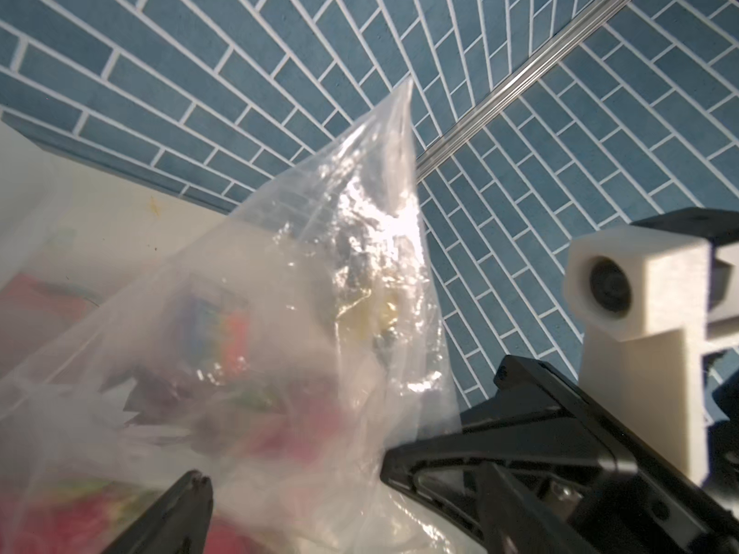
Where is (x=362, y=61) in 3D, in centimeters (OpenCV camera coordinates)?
(-1.3, -29.9, 48.2)

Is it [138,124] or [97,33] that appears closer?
[97,33]

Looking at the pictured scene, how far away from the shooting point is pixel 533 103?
0.68m

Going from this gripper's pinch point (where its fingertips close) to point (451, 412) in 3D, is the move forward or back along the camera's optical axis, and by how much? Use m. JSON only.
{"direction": "forward", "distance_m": 0.047}

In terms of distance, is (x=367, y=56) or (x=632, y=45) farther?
(x=632, y=45)

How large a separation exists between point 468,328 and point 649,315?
60.9cm

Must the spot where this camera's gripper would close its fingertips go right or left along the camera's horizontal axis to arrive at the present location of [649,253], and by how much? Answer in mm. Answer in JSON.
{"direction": "right", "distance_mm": 92}

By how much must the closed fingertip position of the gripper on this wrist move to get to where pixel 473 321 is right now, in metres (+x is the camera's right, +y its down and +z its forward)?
(0.228, 0.037, 0.596)

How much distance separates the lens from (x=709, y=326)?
100 mm

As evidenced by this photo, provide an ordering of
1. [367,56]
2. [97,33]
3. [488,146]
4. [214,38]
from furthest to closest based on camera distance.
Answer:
[488,146] → [367,56] → [214,38] → [97,33]

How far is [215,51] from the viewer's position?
371mm

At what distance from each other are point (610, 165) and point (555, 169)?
83 millimetres

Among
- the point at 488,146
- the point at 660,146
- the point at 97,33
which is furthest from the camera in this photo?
the point at 488,146

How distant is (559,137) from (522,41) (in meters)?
0.18

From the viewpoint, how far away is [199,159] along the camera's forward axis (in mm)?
471

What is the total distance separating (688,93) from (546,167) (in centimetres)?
20.9

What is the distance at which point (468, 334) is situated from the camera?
68.9 cm

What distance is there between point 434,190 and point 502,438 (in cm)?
68.1

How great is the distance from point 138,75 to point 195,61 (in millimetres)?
65

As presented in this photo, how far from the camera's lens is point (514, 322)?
0.65 meters

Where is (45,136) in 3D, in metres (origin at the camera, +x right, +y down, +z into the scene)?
(-0.382, -0.155, 0.344)

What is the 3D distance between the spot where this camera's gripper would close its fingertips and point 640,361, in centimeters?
11.3

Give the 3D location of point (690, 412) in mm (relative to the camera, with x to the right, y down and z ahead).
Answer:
(103, 41, 107)

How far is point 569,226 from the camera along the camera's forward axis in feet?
2.06

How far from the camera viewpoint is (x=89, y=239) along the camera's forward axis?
31.2cm

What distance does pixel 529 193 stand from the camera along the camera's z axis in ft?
2.18
